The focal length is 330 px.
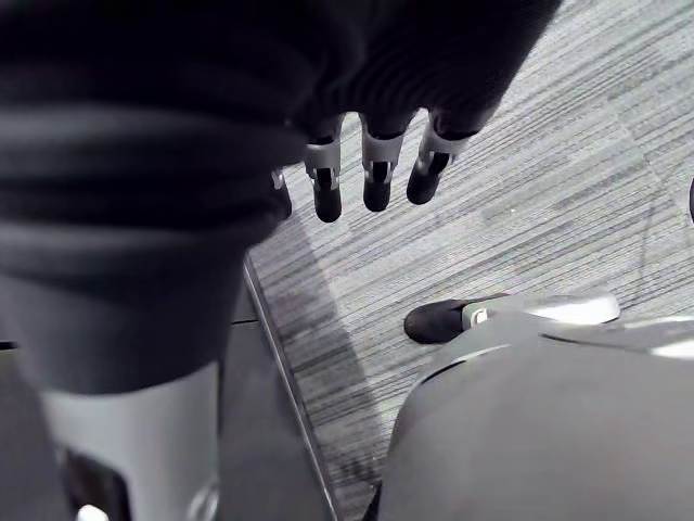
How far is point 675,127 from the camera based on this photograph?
1.691ft

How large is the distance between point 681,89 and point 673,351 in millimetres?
655

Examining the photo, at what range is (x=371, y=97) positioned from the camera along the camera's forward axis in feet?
0.245

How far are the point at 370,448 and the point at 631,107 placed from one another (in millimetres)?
759

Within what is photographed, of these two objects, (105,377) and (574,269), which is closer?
(105,377)

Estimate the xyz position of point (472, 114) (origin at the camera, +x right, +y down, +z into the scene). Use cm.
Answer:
(3.5, -4.1, 8.5)

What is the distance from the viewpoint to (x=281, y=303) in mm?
730

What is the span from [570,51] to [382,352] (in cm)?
63.6

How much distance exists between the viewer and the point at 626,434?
98mm

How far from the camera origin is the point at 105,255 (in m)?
0.047

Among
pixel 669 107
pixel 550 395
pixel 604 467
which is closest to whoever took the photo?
pixel 604 467

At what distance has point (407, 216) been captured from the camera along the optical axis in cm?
64.6

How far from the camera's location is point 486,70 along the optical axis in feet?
0.231

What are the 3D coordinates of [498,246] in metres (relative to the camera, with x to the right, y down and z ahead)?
(0.291, -0.048, 0.591)

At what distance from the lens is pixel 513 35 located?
0.208 ft

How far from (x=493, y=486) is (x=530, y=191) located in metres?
0.595

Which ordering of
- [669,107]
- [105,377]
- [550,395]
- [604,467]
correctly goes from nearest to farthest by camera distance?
[105,377] → [604,467] → [550,395] → [669,107]

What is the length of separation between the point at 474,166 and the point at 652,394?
57.1 centimetres

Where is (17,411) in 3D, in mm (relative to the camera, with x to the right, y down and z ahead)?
(-202, 88, 206)

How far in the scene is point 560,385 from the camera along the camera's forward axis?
0.136m

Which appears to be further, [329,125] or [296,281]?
[296,281]

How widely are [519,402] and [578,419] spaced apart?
0.026 metres

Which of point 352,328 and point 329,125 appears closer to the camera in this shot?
point 329,125
